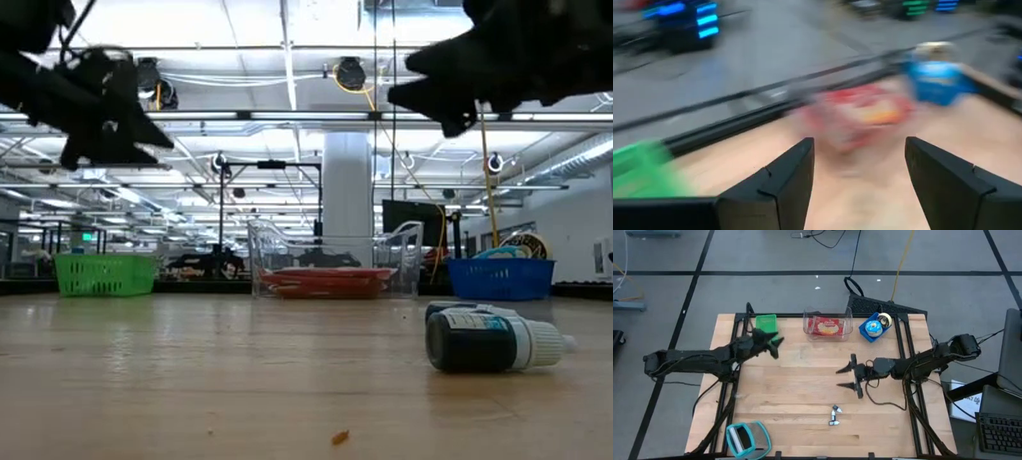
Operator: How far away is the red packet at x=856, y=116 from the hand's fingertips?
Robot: Around 25 centimeters
